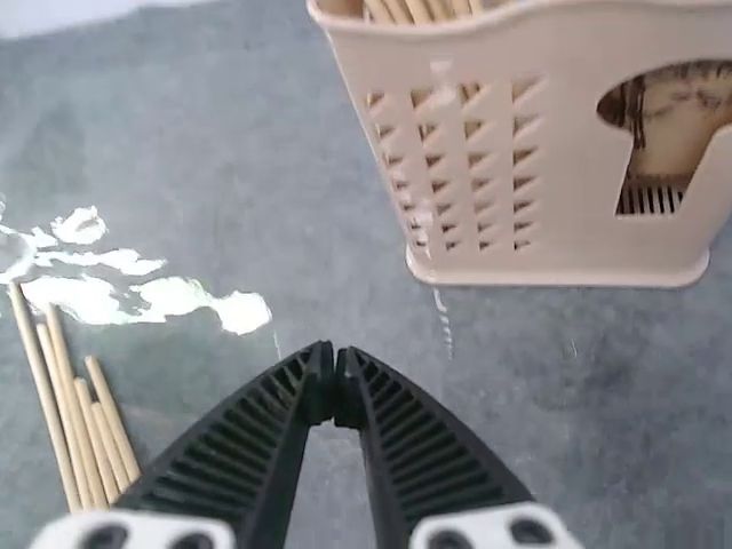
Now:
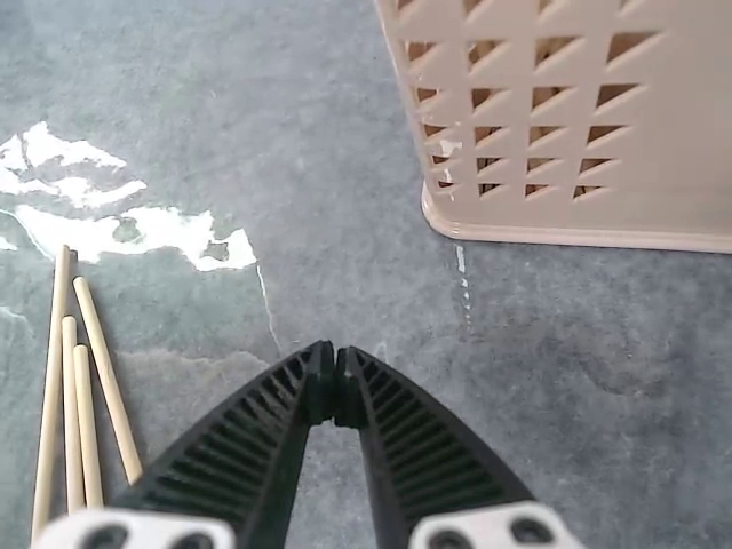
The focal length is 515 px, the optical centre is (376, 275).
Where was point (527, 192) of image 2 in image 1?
[481, 247]
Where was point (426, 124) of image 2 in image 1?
[405, 198]
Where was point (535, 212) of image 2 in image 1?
[490, 261]
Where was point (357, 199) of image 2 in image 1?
[355, 256]
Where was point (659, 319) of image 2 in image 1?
[587, 337]
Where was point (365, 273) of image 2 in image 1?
[363, 313]
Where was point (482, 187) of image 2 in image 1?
[448, 244]
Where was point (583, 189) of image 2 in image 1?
[518, 244]
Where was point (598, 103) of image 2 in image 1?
[518, 183]
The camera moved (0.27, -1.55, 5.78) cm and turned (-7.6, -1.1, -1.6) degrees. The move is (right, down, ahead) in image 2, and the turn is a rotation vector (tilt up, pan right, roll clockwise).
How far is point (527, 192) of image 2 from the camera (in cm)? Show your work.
In image 1: (481, 247)
Lens distortion: small
With the camera's turn undone = (481, 247) rotated by (7.6, 1.1, 1.6) degrees = (495, 180)
Shift in x = 495 - 527 = -32 px
Pixels from centre = 495 - 376 = 119 px
Depth = (focal length * move right - pixels from centre * move ahead) / shift = (515 * 0.27 - 119 * 5.78) / (-32) = (139.05 - 687.82) / (-32) = -548.77 / (-32) = 17.1 cm
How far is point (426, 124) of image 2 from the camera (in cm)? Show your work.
In image 1: (405, 198)
Lens distortion: small
With the camera's turn undone = (405, 198) rotated by (7.6, 1.1, 1.6) degrees = (419, 127)
Shift in x = 419 - 426 = -7 px, too small to triangulate
Depth by eye: about 15.0 cm
